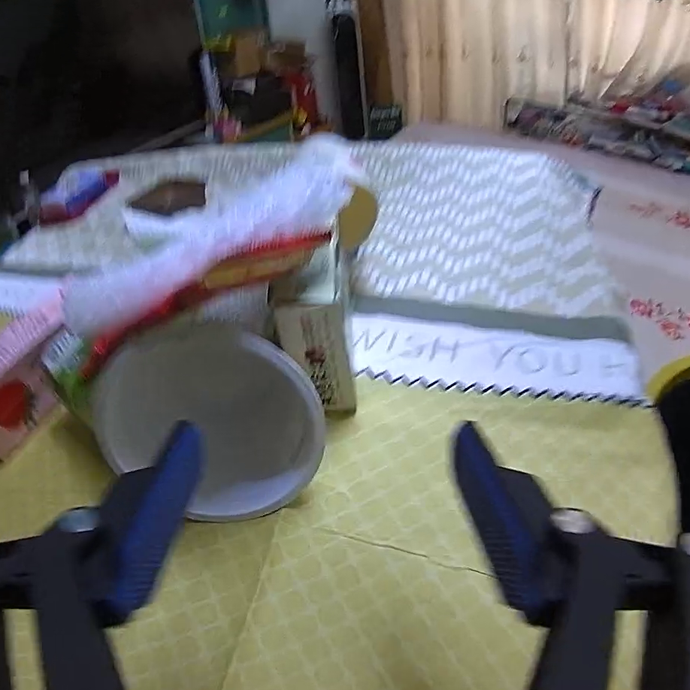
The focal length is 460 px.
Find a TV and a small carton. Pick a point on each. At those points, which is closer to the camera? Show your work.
TV: at (43, 75), depth ~ 129.9 cm
Small carton: at (310, 299), depth ~ 19.2 cm
Comparison: 19.2 < 129.9
Closer to the camera: small carton
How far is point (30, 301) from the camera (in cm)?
35.7
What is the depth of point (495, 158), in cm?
42.7
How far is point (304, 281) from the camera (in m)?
0.201
